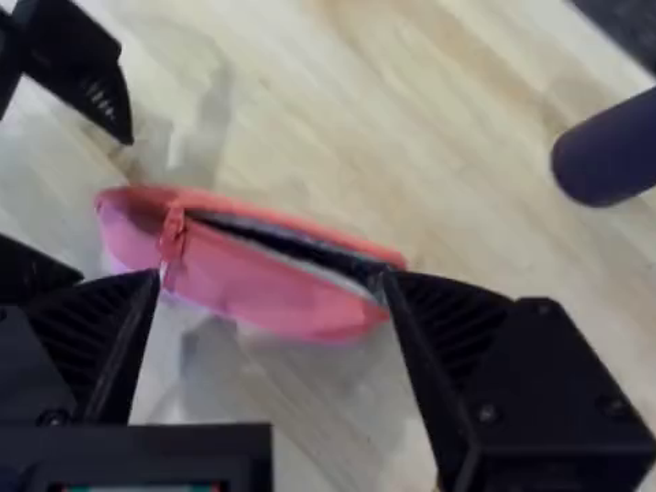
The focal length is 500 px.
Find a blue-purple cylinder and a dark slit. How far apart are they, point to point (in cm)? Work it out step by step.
Blue-purple cylinder: at (627, 137), depth ≈ 35.6 cm
Dark slit: at (286, 242), depth ≈ 32.9 cm
Gap across the image ≈ 25.6 cm
Depth gap = 35.6 - 32.9 = 2.7 cm
Straight-line distance = √(gap across the image² + depth gap²) = √(25.6² + 2.7²) = 25.7 cm
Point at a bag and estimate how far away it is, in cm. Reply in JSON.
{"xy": [246, 275], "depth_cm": 33.5}
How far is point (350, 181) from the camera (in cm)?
43.0
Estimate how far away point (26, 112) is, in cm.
43.6
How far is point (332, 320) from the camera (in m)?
0.333
